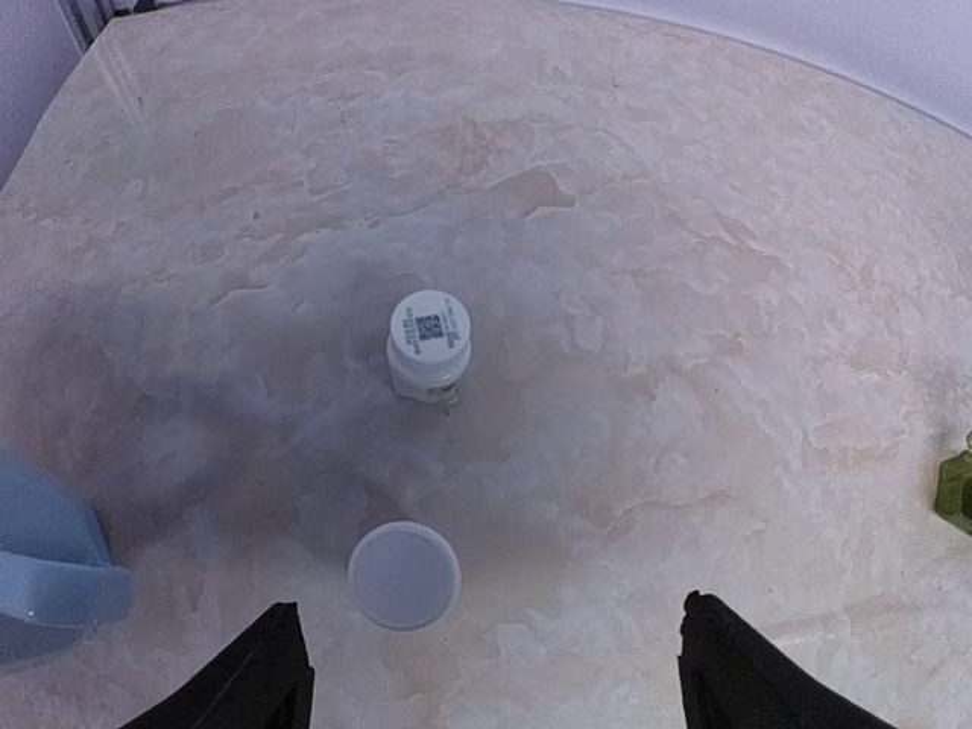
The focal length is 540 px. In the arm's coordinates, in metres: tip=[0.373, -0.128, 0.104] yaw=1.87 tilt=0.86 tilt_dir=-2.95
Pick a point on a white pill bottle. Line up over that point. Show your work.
White pill bottle: at (430, 342)
Where the gripper would land: (461, 606)
Gap right in the image ≈ -0.012 m
Gap up in the image ≈ 0.082 m
Image right, in the arm's axes = (cos(yaw), sin(yaw)) = (cos(1.87), sin(1.87)) = (-0.295, 0.956)
Image up, in the arm's axes = (-sin(yaw), cos(yaw)) = (-0.956, -0.295)
Move = gap right × image right + gap up × image up = -0.012 × (-0.295, 0.956) + 0.082 × (-0.956, -0.295) = (-0.075, -0.036) m
Target = tip + move = (0.373, -0.128) + (-0.075, -0.036) = (0.298, -0.164) m
Length of the move = √((-0.075)² + (-0.036)²) = 0.083 m
Already lined up (within 0.02 m)? 0.083 ≥ 0.02, so no
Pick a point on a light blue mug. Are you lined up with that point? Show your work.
Light blue mug: at (63, 585)
Where the gripper would land: (461, 606)
Gap right in the image ≈ -0.098 m
Gap up in the image ≈ 0.000 m
Image right, in the arm's axes = (cos(yaw), sin(yaw)) = (cos(1.87), sin(1.87)) = (-0.295, 0.956)
Image up, in the arm's axes = (-sin(yaw), cos(yaw)) = (-0.956, -0.295)
Move = gap right × image right + gap up × image up = -0.098 × (-0.295, 0.956) + 0.000 × (-0.956, -0.295) = (0.029, -0.094) m
Target = tip + move = (0.373, -0.128) + (0.029, -0.094) = (0.402, -0.222) m
Length of the move = √(0.029² + (-0.094)²) = 0.098 m
Lined up (within 0.02 m)? 0.098 ≥ 0.02, so no
